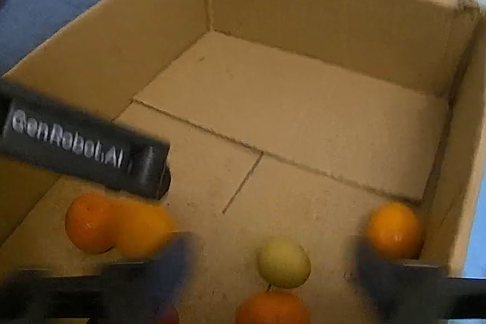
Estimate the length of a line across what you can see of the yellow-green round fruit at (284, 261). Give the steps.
Real span ≈ 2.7 cm
Edges: (268, 283), (298, 245)
Apparent span = √((298 - 268)² + (283 - 245)²) = 48 px
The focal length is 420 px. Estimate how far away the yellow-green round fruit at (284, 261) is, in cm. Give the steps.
Depth = focal length · real span / apparent span = 420 · 2.7 / 48 = 23.6 cm
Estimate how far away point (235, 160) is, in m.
0.323
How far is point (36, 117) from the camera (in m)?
0.107
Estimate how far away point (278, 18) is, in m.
0.395
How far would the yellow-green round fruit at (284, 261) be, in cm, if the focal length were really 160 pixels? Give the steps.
Depth = focal length · real span / apparent span = 160 · 2.7 / 48 = 9.0 cm
